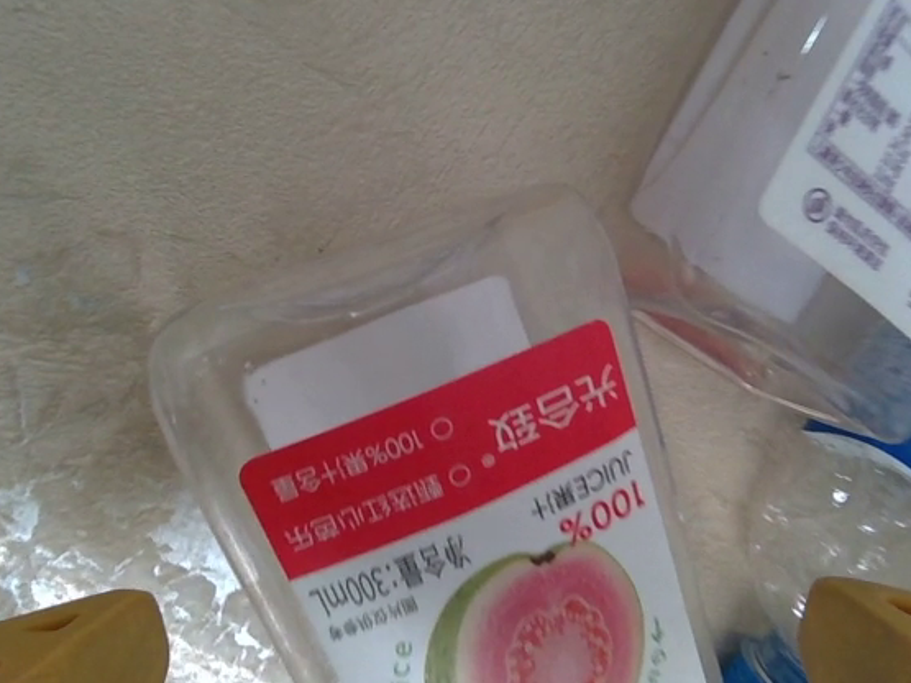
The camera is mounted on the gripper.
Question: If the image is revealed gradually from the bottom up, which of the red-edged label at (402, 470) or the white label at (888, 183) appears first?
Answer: The red-edged label

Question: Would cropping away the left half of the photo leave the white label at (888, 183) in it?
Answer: Yes

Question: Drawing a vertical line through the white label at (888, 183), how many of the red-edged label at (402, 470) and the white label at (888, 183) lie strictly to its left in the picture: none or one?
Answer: One

